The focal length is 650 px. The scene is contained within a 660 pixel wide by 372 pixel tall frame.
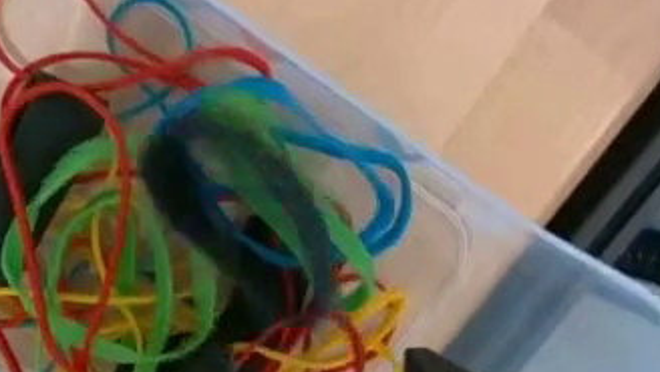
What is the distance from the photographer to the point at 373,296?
0.632 ft

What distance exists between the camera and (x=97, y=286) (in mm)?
174

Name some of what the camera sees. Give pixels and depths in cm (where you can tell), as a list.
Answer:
- bin (556,328): 23.7 cm
- blurred green band (244,175)

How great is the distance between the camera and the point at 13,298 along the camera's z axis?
0.18m

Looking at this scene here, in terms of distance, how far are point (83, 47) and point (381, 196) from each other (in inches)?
3.78

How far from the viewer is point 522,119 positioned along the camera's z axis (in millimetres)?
215

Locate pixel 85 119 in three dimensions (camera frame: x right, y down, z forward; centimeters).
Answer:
(-6.2, -1.7, 16.1)

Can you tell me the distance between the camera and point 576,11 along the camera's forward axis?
0.687ft

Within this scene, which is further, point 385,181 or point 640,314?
point 640,314

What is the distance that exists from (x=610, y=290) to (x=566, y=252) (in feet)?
0.08

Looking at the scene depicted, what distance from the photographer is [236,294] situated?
0.17m

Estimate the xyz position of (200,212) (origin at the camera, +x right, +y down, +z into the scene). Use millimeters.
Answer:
(-34, 7, 166)

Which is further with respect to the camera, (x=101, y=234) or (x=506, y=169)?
(x=506, y=169)

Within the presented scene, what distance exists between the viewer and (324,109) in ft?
0.65

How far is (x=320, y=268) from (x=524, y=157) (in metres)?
0.08

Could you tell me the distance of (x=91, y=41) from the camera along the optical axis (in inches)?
6.89

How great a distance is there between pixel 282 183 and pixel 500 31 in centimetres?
8.4

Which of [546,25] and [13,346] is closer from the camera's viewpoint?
[13,346]
